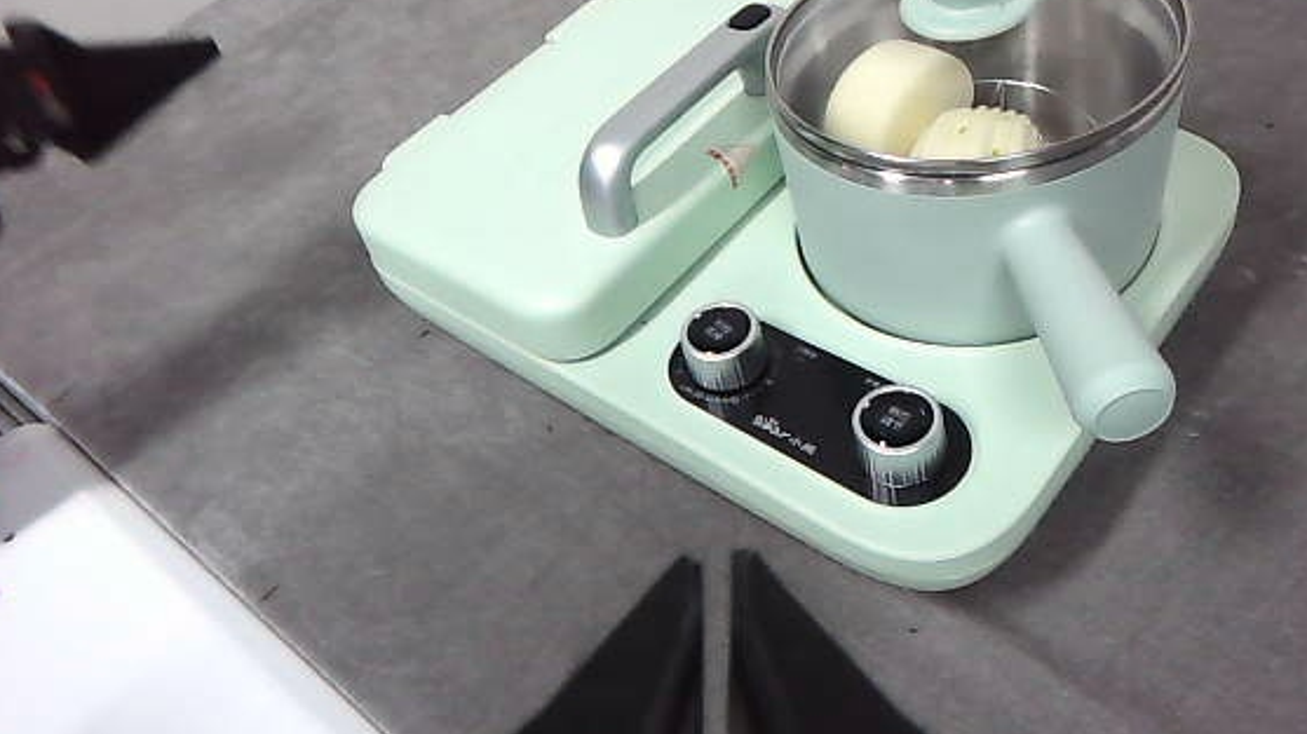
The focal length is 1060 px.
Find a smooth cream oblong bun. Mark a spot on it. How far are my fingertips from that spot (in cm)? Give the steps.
Where the fingertips would meet: pixel (719, 590), depth ≈ 12.3 cm
Smooth cream oblong bun: pixel (888, 94), depth ≈ 42.4 cm
Forward = object depth - fingertip depth = 42.4 - 12.3 = 30.1 cm
Right of the fingertips ≈ 7.0 cm
Down from the fingertips ≈ -12.7 cm
Distance = √(forward² + right² + down²) = √(30.1² + 7.0² + (-12.7)²) = 33.4 cm
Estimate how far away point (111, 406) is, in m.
0.577
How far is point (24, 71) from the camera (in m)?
0.439
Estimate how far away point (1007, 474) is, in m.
0.377
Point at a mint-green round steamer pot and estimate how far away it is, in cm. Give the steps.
Pixel: (1012, 247)
Edge pixels: (784, 168), (1164, 184)
Apparent size = √((1164 - 784)² + (184 - 168)²) = 380 px
Actual size ≈ 14.1 cm
Depth = focal length × actual size / apparent size = 1060 × 14.1 / 380 = 39.3 cm
